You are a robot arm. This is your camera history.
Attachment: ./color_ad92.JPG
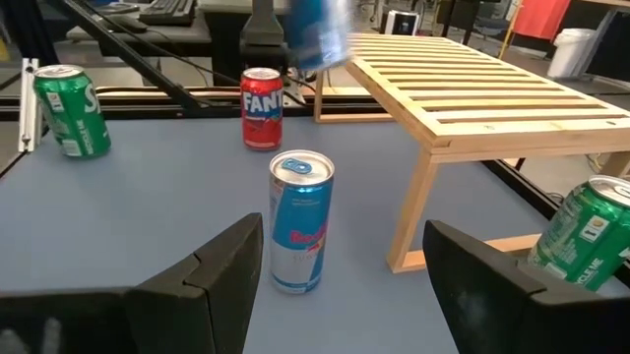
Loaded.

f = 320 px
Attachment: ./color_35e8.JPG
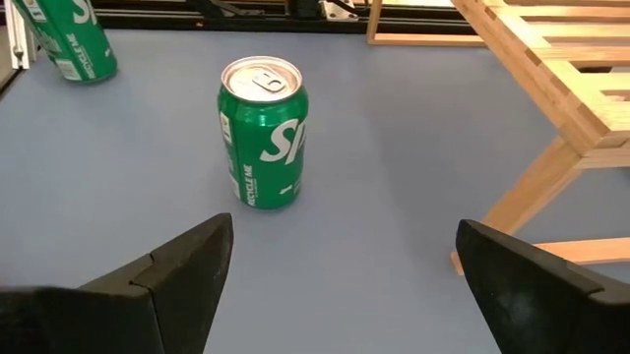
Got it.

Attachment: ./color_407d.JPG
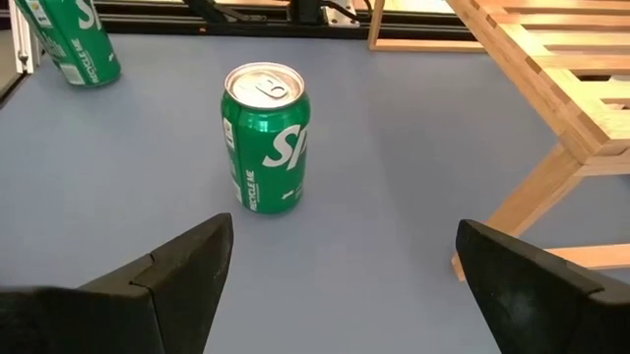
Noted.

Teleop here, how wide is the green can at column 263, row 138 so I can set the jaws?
About 2.4 inches

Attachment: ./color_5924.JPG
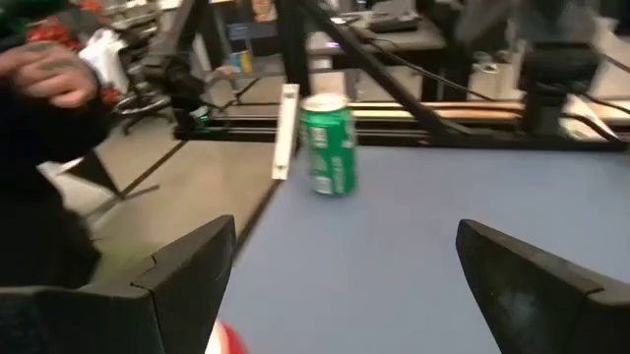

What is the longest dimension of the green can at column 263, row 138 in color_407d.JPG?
About 5.0 inches

